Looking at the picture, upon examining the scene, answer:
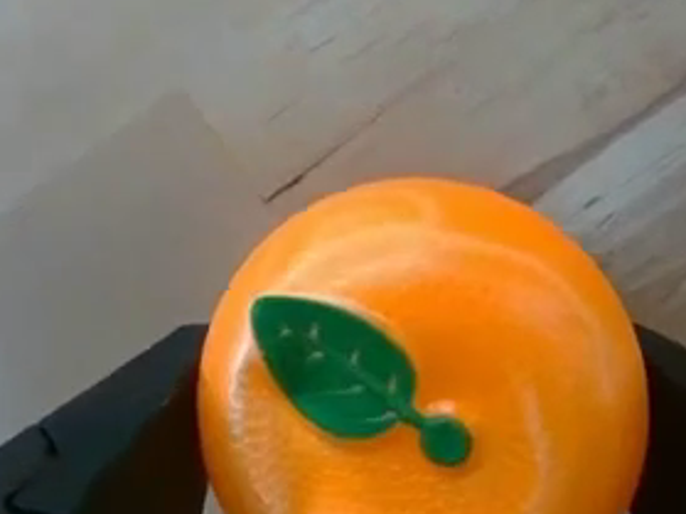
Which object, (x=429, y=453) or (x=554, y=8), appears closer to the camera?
(x=429, y=453)

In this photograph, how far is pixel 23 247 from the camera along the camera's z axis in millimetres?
116

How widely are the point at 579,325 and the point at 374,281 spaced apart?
2.1 cm

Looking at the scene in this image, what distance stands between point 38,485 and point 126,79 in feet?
0.217

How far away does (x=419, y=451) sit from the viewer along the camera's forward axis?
81mm

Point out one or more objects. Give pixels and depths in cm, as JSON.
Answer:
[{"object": "toy orange", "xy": [419, 404], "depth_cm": 8.1}]

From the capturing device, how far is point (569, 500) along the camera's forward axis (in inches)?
3.16

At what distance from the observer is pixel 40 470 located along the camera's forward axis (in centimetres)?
6.7

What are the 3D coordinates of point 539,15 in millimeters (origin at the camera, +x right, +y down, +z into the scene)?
(28, -34, 112)

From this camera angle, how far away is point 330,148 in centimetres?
11.4

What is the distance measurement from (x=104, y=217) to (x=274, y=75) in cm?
3.2

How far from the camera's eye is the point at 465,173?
11.4 cm

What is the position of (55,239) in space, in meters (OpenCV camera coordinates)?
(-0.042, -0.003, 0.116)

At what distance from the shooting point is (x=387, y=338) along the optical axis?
0.080 metres

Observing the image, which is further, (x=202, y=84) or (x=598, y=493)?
(x=202, y=84)

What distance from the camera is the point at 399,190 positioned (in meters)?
0.089

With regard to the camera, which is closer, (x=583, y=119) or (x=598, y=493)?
(x=598, y=493)
